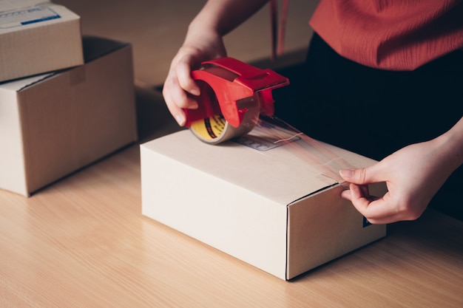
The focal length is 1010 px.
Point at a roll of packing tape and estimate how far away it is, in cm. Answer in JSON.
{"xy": [223, 128], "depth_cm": 133.2}
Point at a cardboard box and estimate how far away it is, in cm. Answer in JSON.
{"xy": [256, 198], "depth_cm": 119.7}
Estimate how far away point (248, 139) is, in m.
1.34
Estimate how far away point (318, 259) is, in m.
1.23
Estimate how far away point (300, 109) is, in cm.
151.8
